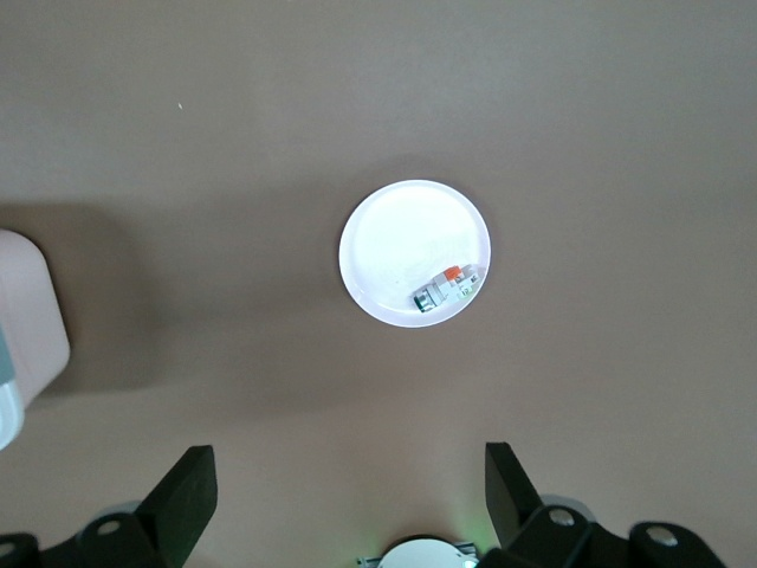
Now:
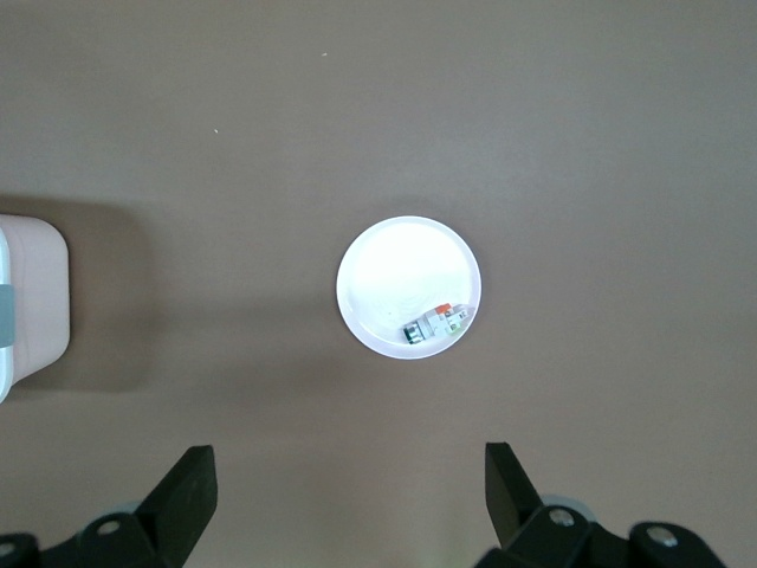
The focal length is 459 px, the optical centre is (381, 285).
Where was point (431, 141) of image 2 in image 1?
[424, 91]
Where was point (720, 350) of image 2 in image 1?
[736, 281]
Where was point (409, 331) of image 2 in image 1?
[420, 300]
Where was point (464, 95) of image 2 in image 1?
[457, 31]
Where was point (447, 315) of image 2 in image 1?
[458, 281]
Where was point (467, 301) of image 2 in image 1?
[477, 260]
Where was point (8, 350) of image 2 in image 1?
[11, 385]
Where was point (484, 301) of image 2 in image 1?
[494, 259]
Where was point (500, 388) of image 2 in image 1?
[516, 343]
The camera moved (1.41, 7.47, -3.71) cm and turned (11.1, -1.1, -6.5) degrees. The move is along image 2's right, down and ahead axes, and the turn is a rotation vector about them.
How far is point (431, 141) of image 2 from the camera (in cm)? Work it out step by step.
Same point in image 1: (424, 91)
Lens distortion: small
With the camera's turn undone = (424, 91) rotated by (-11.1, 1.1, 6.5) degrees = (446, 195)
Shift in y = 195 - 141 = 54 px
Pixels from centre = 195 - 285 = -90 px
Depth = (focal length * move down - pixels from centre * move ahead) / shift = (459 * 7.47 - (-90) * (-3.71)) / 54 = (3428.73 - 333.9) / 54 = 3094.83 / 54 = 57.3 cm
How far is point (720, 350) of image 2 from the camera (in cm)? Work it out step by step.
Same point in image 1: (736, 281)
Lens distortion: small
With the camera's turn undone = (736, 281) rotated by (-11.1, 1.1, 6.5) degrees = (753, 414)
Shift in y = 414 - 350 = 64 px
Pixels from centre = 414 - 285 = 129 px
Depth = (focal length * move down - pixels from centre * move ahead) / shift = (459 * 7.47 - 129 * (-3.71)) / 64 = (3428.73 - (-478.59)) / 64 = 3907.32 / 64 = 61.1 cm
